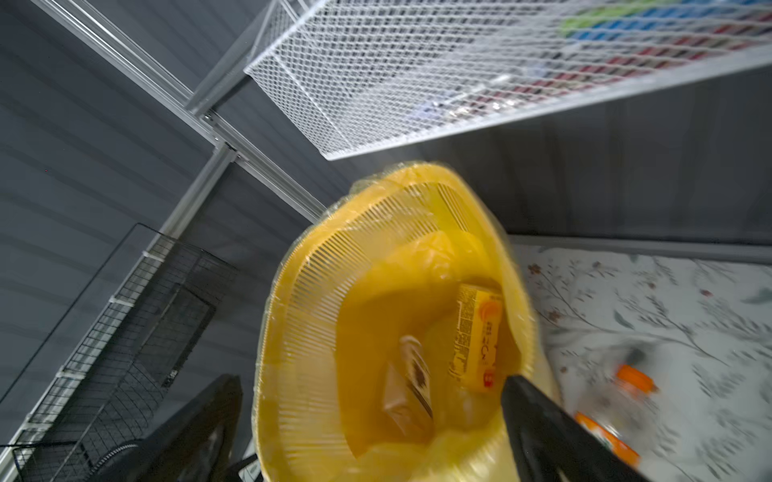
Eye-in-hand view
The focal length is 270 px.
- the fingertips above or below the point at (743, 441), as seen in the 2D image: Above.
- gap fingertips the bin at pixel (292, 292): 10 in.
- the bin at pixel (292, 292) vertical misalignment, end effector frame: Down 5 in.
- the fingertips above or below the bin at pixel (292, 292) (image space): Below.
